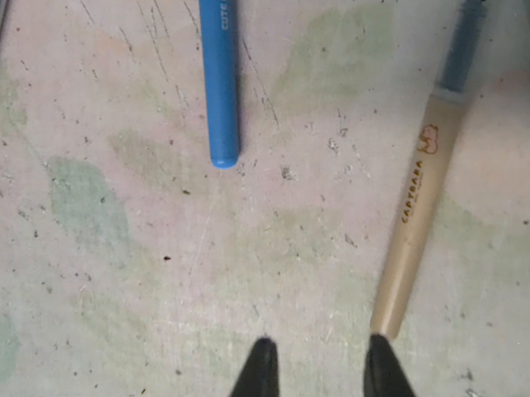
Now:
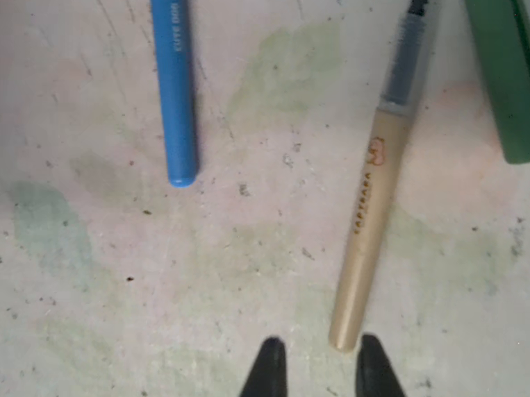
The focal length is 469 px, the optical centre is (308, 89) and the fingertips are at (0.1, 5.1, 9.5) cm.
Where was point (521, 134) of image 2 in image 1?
out of view
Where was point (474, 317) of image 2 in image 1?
[520, 311]
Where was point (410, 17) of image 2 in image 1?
[470, 1]
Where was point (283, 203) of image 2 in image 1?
[327, 189]
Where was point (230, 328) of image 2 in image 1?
[268, 312]
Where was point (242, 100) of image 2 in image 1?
[288, 82]
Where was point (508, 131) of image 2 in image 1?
out of view
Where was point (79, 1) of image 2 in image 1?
out of view
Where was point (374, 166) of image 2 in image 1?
[425, 154]
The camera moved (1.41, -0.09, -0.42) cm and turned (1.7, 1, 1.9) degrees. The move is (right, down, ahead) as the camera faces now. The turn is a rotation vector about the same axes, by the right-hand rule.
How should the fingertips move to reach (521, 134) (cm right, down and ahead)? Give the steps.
Match in image 1: out of view, so can't triangulate
Estimated depth ~ 14.4 cm
Right of the camera = (x - centre x) * depth / focal length = (521 - 308) * 14.4 / 469 = 6.5 cm
Down from the camera = (y - centre y) * depth / focal length = (134 - 89) * 14.4 / 469 = 1.4 cm
From the fingertips = (right, down, depth) - fingertips = (6.5, 1.4, 14.4) - (0.1, 5.1, 9.5) = (6.4, -3.7, 4.9) cm
Between the fingers? no
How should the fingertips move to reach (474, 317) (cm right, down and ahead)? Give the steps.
Match in image 1: (520, 311)
Lens distortion: small
With the camera's turn undone = (520, 311) rotated by (-1.7, -1, -1.9) degrees = (521, 319)
Shift in x = 521 - 474 = 47 px
Pixels from centre = 521 - 308 = 213 px
Depth = (focal length * move right - pixels from centre * move ahead) / shift = (469 * 1.41 - 213 * (-0.42)) / 47 = (661.29 - (-89.46)) / 47 = 750.75 / 47 = 16.0 cm
Right of the camera ~ 5.6 cm
Down from the camera ~ 7.2 cm
From the fingertips = (right, down, depth) - fingertips = (5.6, 7.2, 16.0) - (0.1, 5.1, 9.5) = (5.5, 2.1, 6.5) cm
Between the fingers? no
